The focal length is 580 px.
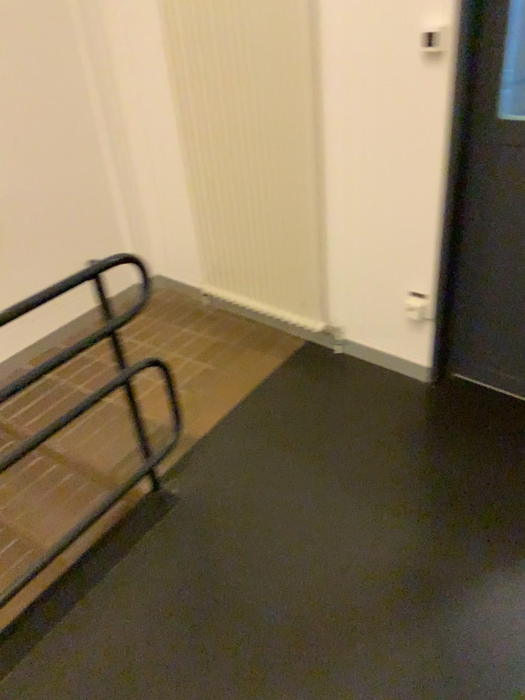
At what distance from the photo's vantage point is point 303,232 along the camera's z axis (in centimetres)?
243

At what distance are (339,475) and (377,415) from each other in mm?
364

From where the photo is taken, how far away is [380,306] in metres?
2.43

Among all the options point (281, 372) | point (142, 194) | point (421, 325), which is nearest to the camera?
point (421, 325)

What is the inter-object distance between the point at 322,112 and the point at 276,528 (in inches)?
59.0

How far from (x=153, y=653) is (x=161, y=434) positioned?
894mm

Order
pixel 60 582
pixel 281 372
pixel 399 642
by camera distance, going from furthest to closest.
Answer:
pixel 281 372 > pixel 60 582 > pixel 399 642

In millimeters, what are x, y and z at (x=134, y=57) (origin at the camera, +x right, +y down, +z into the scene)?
(-594, -1331, 2701)

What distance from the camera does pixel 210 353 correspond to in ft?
9.18

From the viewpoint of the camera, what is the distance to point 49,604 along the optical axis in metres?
1.73

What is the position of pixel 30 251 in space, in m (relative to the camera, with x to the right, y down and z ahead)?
(-1.11, -0.43, 2.77)

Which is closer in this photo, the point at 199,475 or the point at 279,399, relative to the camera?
the point at 199,475

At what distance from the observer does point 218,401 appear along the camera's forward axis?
2.48 m

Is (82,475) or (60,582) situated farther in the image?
(82,475)

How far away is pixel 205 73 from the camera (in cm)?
237

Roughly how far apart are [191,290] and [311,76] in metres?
1.49

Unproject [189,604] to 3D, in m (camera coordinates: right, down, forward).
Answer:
(-0.21, 0.76, 1.67)

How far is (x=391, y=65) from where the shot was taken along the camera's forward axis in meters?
1.91

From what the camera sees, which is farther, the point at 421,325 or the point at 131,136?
the point at 131,136

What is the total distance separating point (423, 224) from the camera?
2.11m

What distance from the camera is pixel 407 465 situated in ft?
6.74

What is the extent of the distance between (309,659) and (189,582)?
42cm

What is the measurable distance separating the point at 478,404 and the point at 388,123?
1.14 metres
